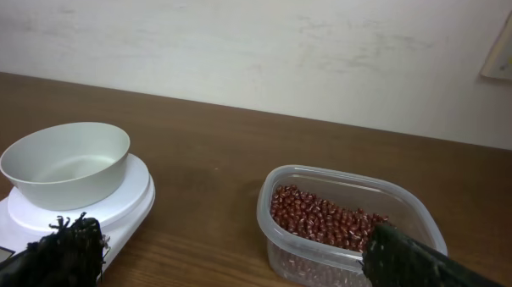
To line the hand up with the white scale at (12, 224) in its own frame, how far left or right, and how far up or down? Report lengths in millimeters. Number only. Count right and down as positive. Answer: [-229, 126]
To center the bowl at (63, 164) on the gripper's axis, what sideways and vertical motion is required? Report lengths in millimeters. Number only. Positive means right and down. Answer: [-216, 101]
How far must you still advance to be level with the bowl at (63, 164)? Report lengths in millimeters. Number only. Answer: 215
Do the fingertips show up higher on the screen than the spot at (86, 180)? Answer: no
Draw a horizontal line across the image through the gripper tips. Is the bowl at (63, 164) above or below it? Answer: above
